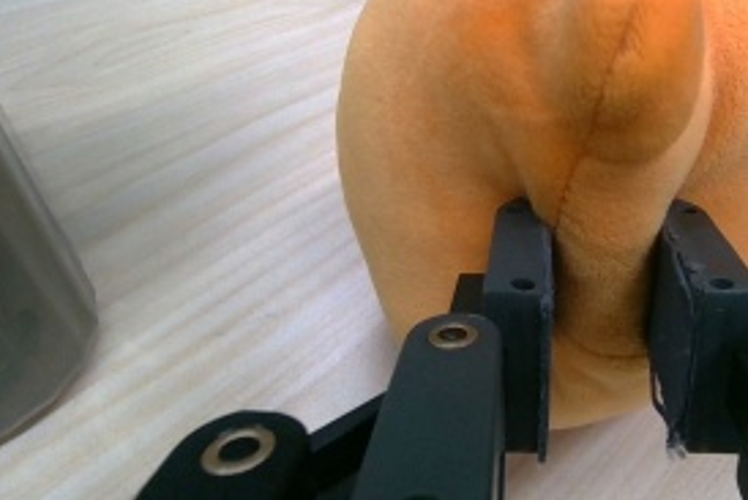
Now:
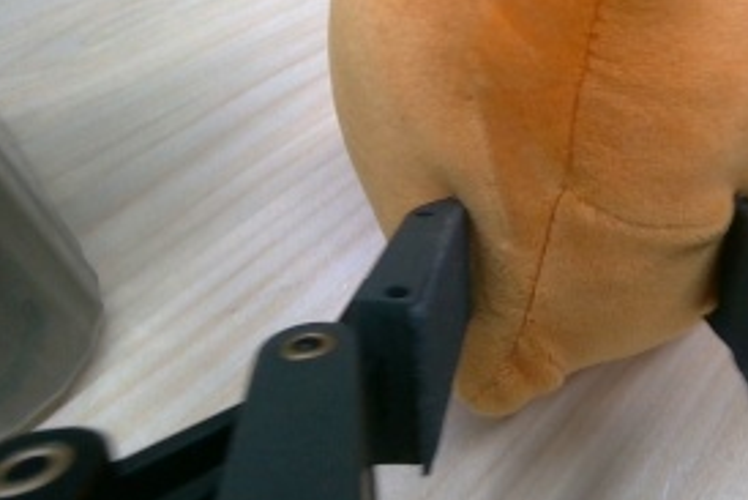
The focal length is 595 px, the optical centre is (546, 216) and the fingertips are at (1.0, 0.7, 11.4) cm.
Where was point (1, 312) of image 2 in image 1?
[1, 318]
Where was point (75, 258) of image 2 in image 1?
[77, 271]
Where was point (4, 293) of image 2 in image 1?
[3, 301]
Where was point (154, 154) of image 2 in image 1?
[157, 176]
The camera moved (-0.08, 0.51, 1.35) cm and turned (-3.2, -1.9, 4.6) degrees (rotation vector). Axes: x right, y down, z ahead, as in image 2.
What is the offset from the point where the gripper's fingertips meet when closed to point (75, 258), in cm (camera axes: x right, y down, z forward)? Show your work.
Same point in image 1: (77, 271)
Lens distortion: small
With the camera's turn undone = (77, 271) rotated by (3.2, 1.9, -4.6) degrees = (115, 272)
Shift in x = 115 - 75 = 40 px
Pixels from centre = 115 - 546 = -431 px
Depth = (focal length × move right - pixels from centre × move ahead) / shift = (595 × (-0.08) - (-431) × 1.35) / 40 = (-47.6 - (-581.85)) / 40 = 534.25 / 40 = 13.4 cm
Right of the camera ≈ -10.8 cm
Down from the camera ≈ 1.0 cm
From the fingertips = (right, down, depth) - fingertips = (-10.8, 1.0, 13.4) - (1.0, 0.7, 11.4) = (-11.8, 0.3, 2.0) cm
Between the fingers? no
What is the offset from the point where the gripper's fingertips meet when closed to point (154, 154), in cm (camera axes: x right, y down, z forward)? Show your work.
Same point in image 1: (157, 176)
Lens distortion: small
With the camera's turn undone = (157, 176) rotated by (3.2, 1.9, -4.6) degrees = (180, 174)
Shift in x = 180 - 154 = 26 px
Pixels from centre = 180 - 546 = -366 px
Depth = (focal length × move right - pixels from centre × move ahead) / shift = (595 × (-0.08) - (-366) × 1.35) / 26 = (-47.6 - (-494.1)) / 26 = 446.5 / 26 = 17.2 cm
Right of the camera ≈ -11.5 cm
Down from the camera ≈ -1.8 cm
From the fingertips = (right, down, depth) - fingertips = (-11.5, -1.8, 17.2) - (1.0, 0.7, 11.4) = (-12.5, -2.5, 5.8) cm
Between the fingers? no
